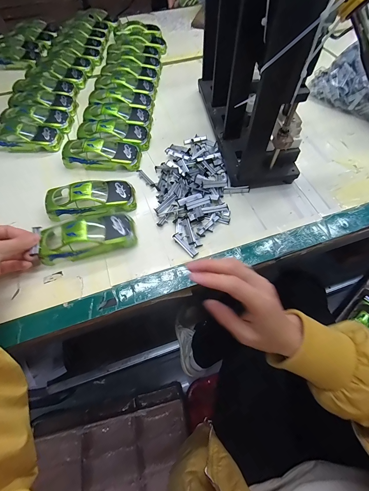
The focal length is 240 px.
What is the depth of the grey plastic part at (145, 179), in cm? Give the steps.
Opposite edges: (137, 170), (154, 187)
Actual size ≈ 4.0 cm
Size in pixels = √((154 - 137)² + (187 - 170)²) = 24 px
Depth = focal length × actual size / size in pixels = 240 × 4.0 / 24 = 40.0 cm
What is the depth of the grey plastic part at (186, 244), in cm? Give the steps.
Opposite edges: (174, 234), (196, 255)
Actual size ≈ 4.4 cm
Size in pixels = √((196 - 174)² + (255 - 234)²) = 30 px
Depth = focal length × actual size / size in pixels = 240 × 4.4 / 30 = 35.2 cm
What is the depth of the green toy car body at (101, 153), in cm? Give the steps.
Opposite edges: (61, 152), (141, 157)
Actual size ≈ 13.7 cm
Size in pixels = √((141 - 61)² + (157 - 152)²) = 80 px
Depth = focal length × actual size / size in pixels = 240 × 13.7 / 80 = 41.1 cm
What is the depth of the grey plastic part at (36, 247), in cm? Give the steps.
Opposite edges: (37, 226), (33, 256)
Actual size ≈ 3.9 cm
Size in pixels = √((37 - 33)² + (256 - 226)²) = 30 px
Depth = focal length × actual size / size in pixels = 240 × 3.9 / 30 = 31.2 cm
